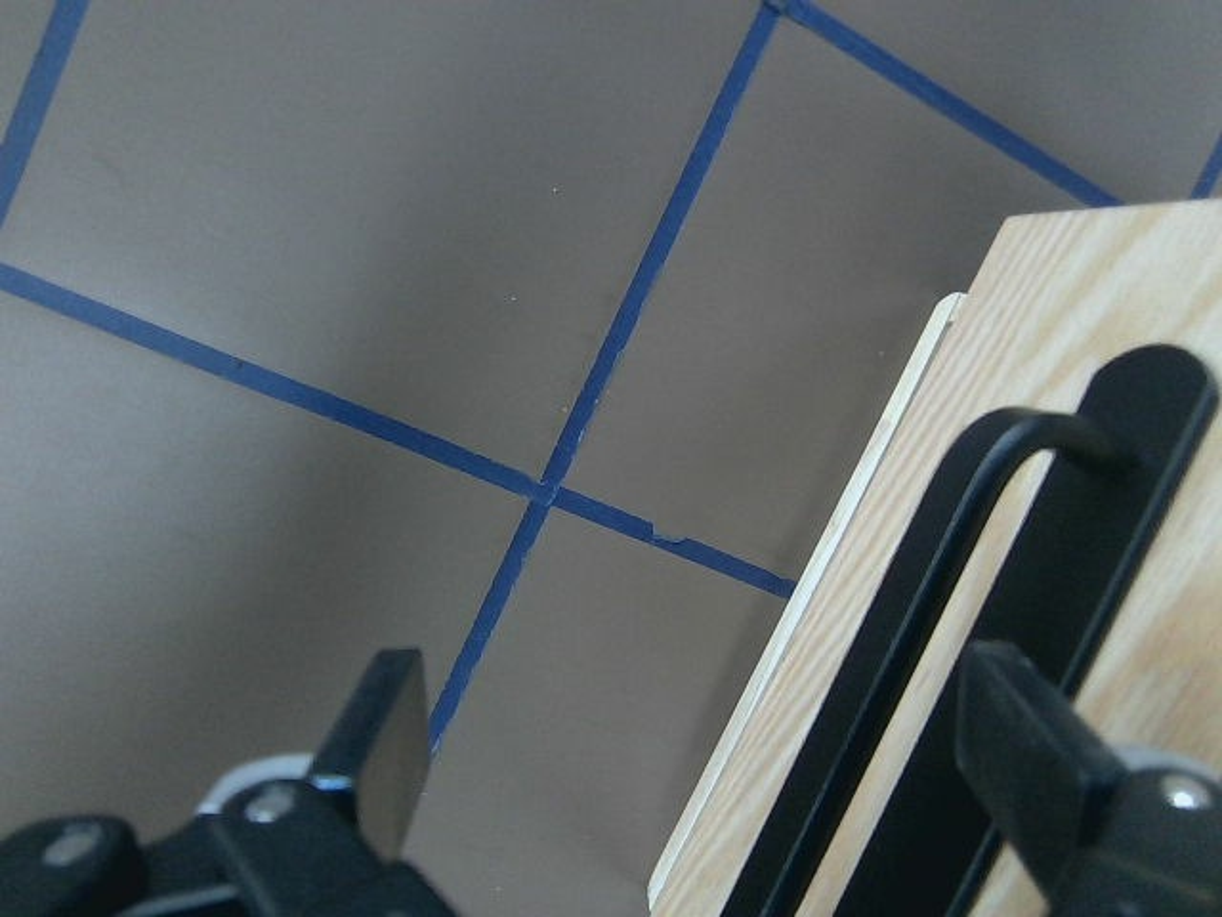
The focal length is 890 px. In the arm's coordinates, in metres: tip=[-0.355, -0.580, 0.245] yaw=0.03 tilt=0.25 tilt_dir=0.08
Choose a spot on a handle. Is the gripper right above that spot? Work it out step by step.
Handle: at (917, 631)
Going straight down, the gripper lands at: (529, 441)
Offset right in the image ≈ 0.050 m
Offset up in the image ≈ -0.001 m
Image right, in the arm's axes = (cos(yaw), sin(yaw)) = (cos(0.03), sin(0.03)) = (1.000, 0.030)
Image up, in the arm's axes = (-sin(yaw), cos(yaw)) = (-0.030, 1.000)
Move = offset right × image right + offset up × image up = 0.050 × (1.000, 0.030) + (-0.001) × (-0.030, 1.000) = (0.050, 0.001) m
New position = tip + move = (-0.355, -0.580) + (0.050, 0.001) = (-0.305, -0.579) m
Distance to move = √(0.050² + 0.001²) = 0.050 m
Lined up (within 0.02 m)? 0.050 ≥ 0.02, so no
